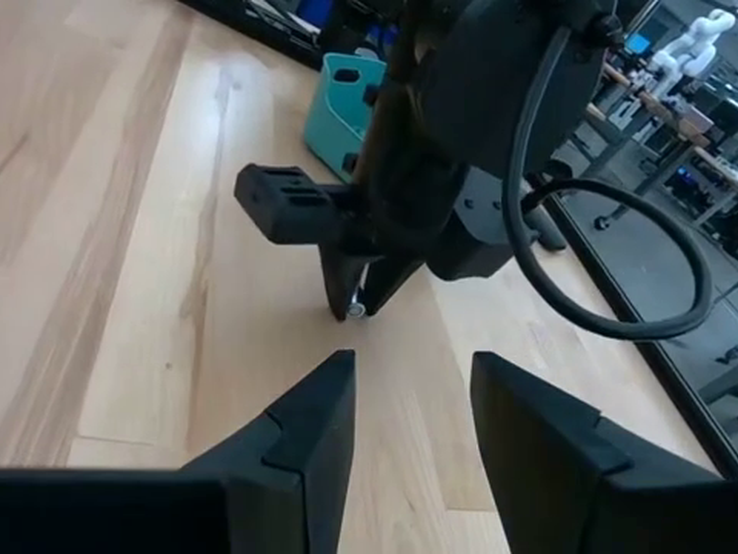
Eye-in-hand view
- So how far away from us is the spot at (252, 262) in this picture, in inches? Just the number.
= 13.1
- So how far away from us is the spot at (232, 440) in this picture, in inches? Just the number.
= 2.6
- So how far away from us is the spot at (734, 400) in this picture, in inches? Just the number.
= 108.0
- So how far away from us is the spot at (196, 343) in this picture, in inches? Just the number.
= 10.4
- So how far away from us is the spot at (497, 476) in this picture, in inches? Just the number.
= 3.5
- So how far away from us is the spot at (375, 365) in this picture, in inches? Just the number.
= 12.8
